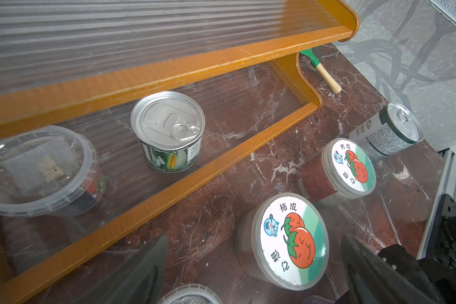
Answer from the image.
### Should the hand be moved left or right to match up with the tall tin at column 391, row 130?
Right

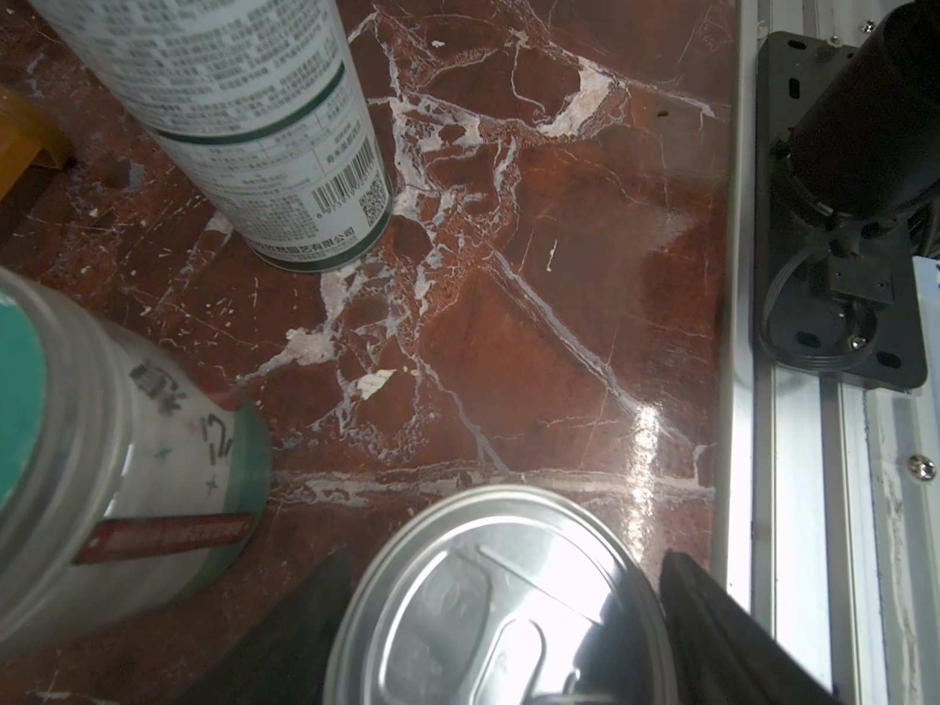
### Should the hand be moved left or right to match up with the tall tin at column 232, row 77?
Left

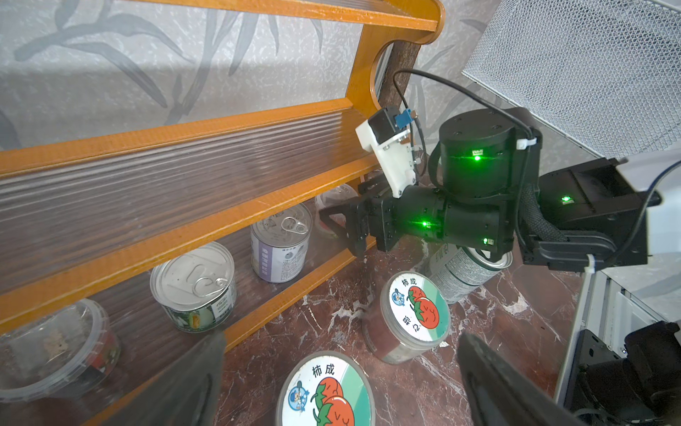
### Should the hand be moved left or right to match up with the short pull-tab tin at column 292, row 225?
Left

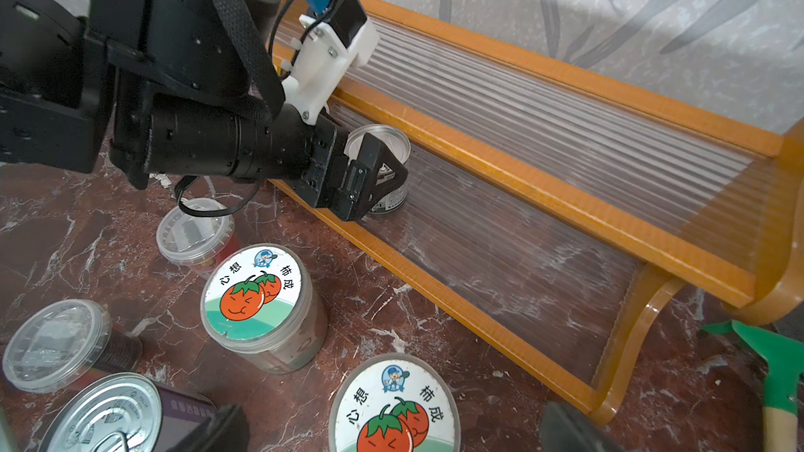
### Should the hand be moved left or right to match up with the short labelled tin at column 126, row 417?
Left

